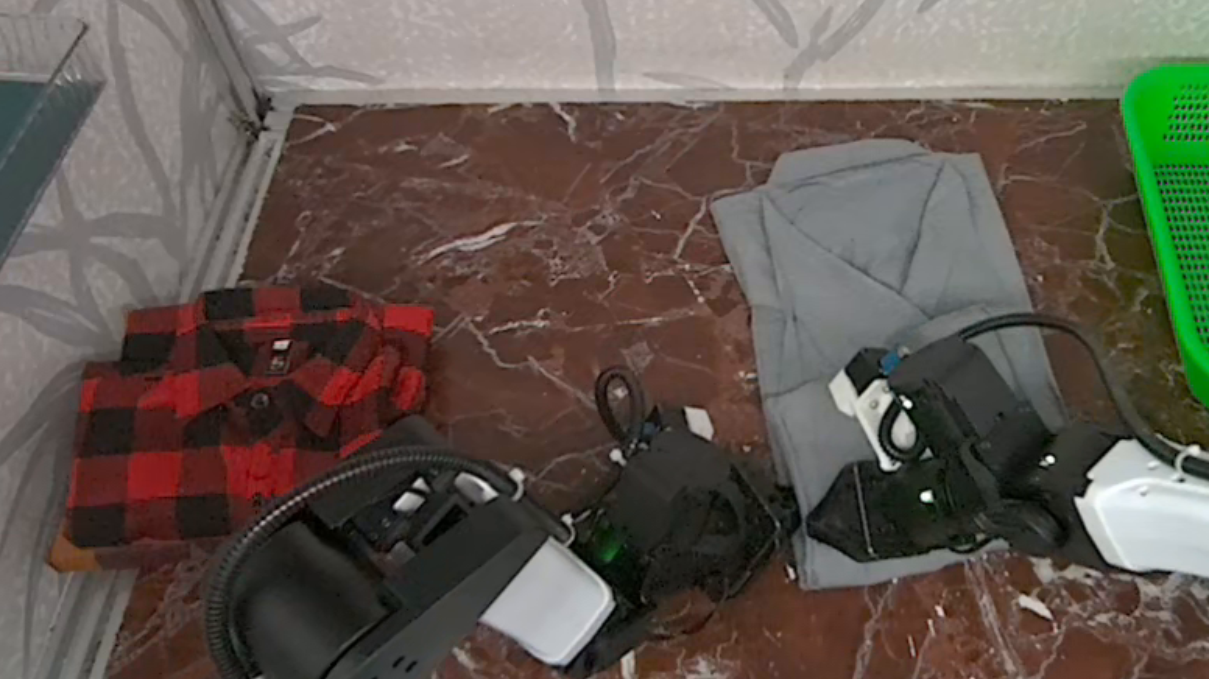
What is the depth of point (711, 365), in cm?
103.7
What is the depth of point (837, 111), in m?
1.239
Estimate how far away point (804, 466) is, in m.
0.928
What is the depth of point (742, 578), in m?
0.859
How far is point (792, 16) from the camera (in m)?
1.220
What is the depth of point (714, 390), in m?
1.018
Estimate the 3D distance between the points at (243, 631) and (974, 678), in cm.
55.9
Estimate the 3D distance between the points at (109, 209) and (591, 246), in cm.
43.5
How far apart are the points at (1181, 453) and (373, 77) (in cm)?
97.0
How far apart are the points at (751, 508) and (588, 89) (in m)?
0.595
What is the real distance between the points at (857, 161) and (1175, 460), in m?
0.620
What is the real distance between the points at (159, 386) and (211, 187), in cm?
36.8
